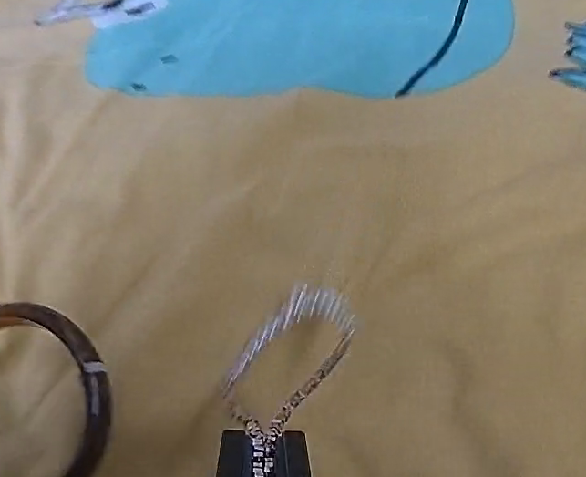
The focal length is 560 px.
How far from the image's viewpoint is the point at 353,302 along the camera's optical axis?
196 millimetres

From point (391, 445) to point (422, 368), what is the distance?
0.028 metres

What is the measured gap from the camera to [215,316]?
204 millimetres

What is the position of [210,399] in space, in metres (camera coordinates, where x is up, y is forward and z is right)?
(-0.054, 0.182, -0.028)

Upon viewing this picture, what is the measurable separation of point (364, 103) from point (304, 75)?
0.049 meters

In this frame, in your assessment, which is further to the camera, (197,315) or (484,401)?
(197,315)

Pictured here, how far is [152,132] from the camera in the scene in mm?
295

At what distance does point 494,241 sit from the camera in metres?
0.198

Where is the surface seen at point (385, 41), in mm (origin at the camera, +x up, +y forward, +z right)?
(115, 312, 54)

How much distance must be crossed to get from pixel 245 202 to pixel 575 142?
147 mm

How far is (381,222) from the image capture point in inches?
8.54

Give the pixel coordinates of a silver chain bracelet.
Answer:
(303, 329)

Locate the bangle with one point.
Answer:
(93,401)

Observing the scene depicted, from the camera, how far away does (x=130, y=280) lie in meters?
0.226

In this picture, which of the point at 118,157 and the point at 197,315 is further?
the point at 118,157

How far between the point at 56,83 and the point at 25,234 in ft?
0.549

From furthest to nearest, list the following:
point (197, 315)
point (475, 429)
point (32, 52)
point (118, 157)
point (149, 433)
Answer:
point (32, 52) → point (118, 157) → point (197, 315) → point (149, 433) → point (475, 429)

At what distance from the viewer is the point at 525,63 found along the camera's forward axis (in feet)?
0.886

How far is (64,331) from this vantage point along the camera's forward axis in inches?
7.15
